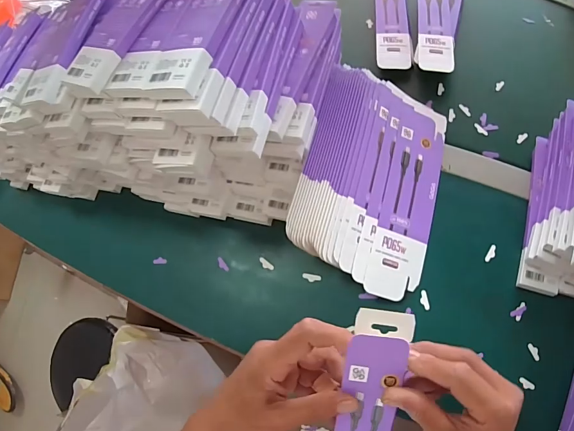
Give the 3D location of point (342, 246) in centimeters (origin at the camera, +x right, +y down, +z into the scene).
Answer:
(5.9, 3.3, 41.8)

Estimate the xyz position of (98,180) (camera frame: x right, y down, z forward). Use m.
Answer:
(-0.286, -0.058, 0.553)

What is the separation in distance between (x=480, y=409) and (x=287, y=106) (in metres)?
0.34

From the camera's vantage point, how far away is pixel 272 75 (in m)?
0.39

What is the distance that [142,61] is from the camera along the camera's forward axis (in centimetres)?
33.0

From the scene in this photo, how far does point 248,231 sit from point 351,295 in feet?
0.49

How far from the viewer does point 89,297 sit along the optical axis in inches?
56.61

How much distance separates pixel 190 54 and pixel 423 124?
30.5cm

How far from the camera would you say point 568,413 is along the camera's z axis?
312 millimetres

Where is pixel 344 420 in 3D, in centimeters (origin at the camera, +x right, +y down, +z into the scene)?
(5.1, 17.7, 30.7)

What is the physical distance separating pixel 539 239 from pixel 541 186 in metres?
0.08

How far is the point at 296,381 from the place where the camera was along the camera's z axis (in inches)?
13.57

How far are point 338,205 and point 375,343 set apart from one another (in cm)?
17.5

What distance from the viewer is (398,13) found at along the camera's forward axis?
1.836 feet

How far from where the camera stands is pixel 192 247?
51.7 cm

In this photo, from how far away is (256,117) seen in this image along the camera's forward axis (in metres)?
0.37

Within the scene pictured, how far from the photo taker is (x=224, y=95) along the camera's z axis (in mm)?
339

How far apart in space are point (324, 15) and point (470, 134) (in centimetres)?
24.1
